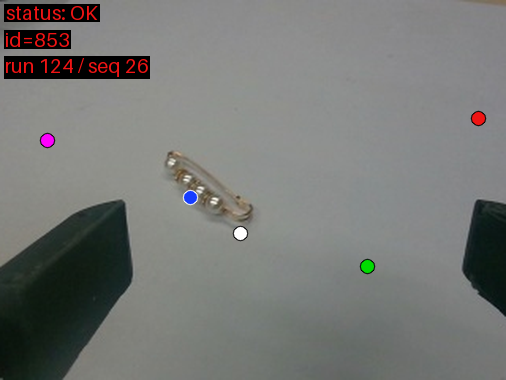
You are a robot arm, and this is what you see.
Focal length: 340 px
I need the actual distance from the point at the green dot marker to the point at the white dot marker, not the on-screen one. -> 69 mm
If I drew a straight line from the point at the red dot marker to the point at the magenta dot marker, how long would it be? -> 315 mm
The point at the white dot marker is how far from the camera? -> 192 mm
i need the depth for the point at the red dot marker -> 231 mm
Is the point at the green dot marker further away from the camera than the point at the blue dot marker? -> no
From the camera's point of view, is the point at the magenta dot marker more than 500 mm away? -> no
